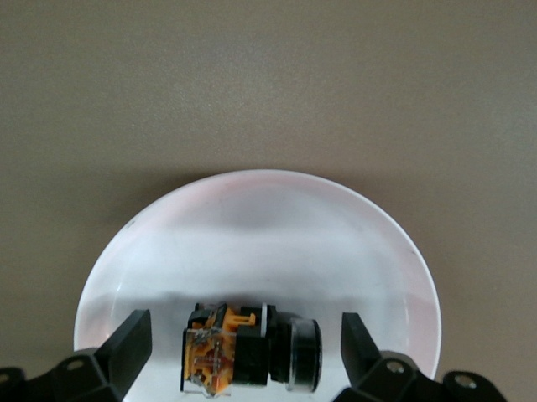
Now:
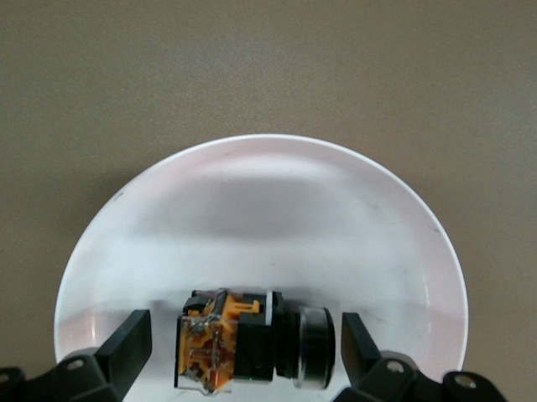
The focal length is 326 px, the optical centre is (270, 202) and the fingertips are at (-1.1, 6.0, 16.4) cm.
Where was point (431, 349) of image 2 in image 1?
[410, 341]
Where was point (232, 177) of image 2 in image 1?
[231, 203]
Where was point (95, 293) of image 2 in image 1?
[113, 293]
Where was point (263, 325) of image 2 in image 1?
[259, 336]
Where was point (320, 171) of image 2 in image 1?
[311, 198]
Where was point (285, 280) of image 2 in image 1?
[279, 294]
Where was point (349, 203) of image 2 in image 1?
[337, 225]
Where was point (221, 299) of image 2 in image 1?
[222, 312]
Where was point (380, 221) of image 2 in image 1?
[364, 241]
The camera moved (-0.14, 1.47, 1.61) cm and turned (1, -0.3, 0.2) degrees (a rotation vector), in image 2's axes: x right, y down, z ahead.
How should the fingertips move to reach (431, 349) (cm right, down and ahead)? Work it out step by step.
Same point in image 1: (410, 341)
Lens distortion: small
Without the rotation = (410, 341) rotated by (-1, 0.3, -0.2) degrees = (414, 348)
Shift in x = 414 − 431 = -17 px
Pixels from centre = 414 − 270 = 144 px
Depth = (focal length × move right − pixels from centre × move ahead) / shift = (326 × (-0.14) − 144 × 1.61) / (-17) = (-45.64 − 231.84) / (-17) = -277.48 / (-17) = 16.3 cm
Right of the camera = (x − centre x) × depth / focal length = (431 − 270) × 16.3 / 326 = 8.1 cm
Down from the camera = (y − centre y) × depth / focal length = (349 − 202) × 16.3 / 326 = 7.3 cm
Offset = (right, down, depth) − fingertips = (8.1, 7.3, 16.3) − (-1.1, 6.0, 16.4) = (9.2, 1.3, -0.1) cm
Is that point where the fingertips would close? no
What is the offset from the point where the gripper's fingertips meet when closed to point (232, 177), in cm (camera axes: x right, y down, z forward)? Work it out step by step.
Same point in image 1: (231, 203)
Lens distortion: small
Without the rotation = (231, 203) rotated by (-1, 0.3, -0.2) degrees = (233, 209)
Shift in y = 209 − 177 = 32 px
Pixels from centre = 209 − 202 = 7 px
Depth = (focal length × move down − pixels from centre × move ahead) / shift = (326 × 1.47 − 7 × 1.61) / 32 = (479.22 − 11.27) / 32 = 467.95 / 32 = 14.6 cm
Right of the camera = (x − centre x) × depth / focal length = (232 − 270) × 14.6 / 326 = -1.7 cm
Down from the camera = (y − centre y) × depth / focal length = (177 − 202) × 14.6 / 326 = -1.1 cm
Offset = (right, down, depth) − fingertips = (-1.7, -1.1, 14.6) − (-1.1, 6.0, 16.4) = (-0.6, -7.1, -1.8) cm
Is that point where the fingertips would close? no
